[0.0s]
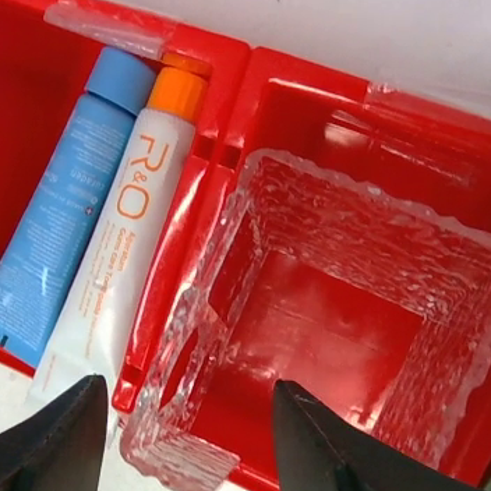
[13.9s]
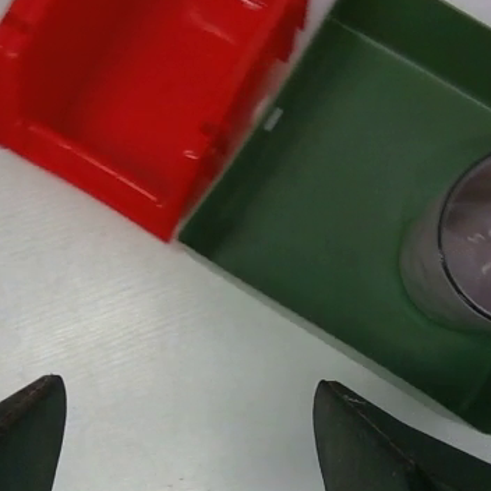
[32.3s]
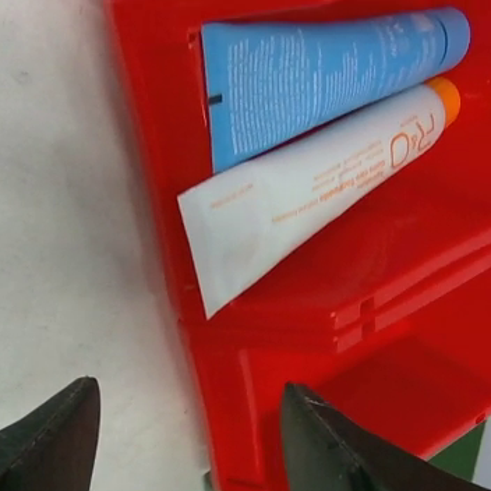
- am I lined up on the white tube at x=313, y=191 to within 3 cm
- No
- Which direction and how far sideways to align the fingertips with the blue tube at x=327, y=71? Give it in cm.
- The lateral move that lines the hand up with the blue tube at x=327, y=71 is 5.0 cm to the right.
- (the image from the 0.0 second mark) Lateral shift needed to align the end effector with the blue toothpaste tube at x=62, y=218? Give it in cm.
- The side-to-side move that centers the gripper on the blue toothpaste tube at x=62, y=218 is 6.0 cm to the left.
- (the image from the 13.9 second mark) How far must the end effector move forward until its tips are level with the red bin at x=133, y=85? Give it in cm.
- Moving straight along its axis, the tool tip reaches the level of the red bin at x=133, y=85 after 26.4 cm.
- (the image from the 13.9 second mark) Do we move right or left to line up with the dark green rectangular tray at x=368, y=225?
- With the gripper as reference, the dark green rectangular tray at x=368, y=225 sits to the right.
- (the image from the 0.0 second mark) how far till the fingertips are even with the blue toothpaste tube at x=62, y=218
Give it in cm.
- Projected onto the approach axis, the distance from the fingertips to the blue toothpaste tube at x=62, y=218 comes to 11.9 cm.
